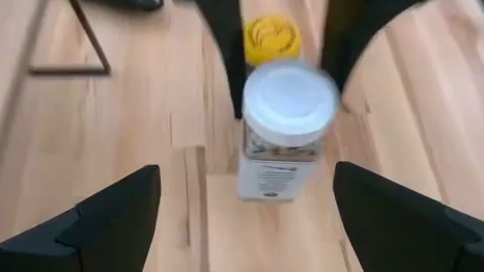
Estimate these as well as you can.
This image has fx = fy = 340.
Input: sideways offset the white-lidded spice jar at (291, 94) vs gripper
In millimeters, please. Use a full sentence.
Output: To line the gripper up with the white-lidded spice jar at (291, 94), it needs to move 24 mm right.
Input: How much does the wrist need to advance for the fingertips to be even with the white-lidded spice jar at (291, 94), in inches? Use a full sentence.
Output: In the gripper's forward direction, the gap from the tips to the white-lidded spice jar at (291, 94) measures 2.4 in.
